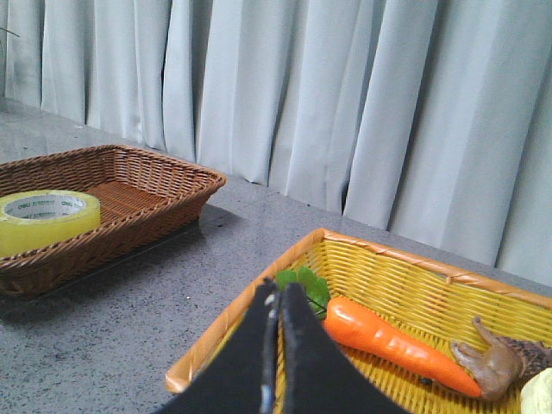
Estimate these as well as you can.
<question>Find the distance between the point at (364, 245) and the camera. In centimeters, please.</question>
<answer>Approximately 47.9 centimeters</answer>
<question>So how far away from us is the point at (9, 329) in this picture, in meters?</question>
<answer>Approximately 0.373 meters</answer>
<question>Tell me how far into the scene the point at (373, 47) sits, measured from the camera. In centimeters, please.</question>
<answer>Approximately 64.1 centimeters</answer>
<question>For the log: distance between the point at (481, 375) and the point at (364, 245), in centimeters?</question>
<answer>Approximately 17.2 centimeters</answer>
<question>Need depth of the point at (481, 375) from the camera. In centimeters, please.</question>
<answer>Approximately 35.5 centimeters</answer>
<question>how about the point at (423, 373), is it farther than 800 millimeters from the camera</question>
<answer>Nope</answer>
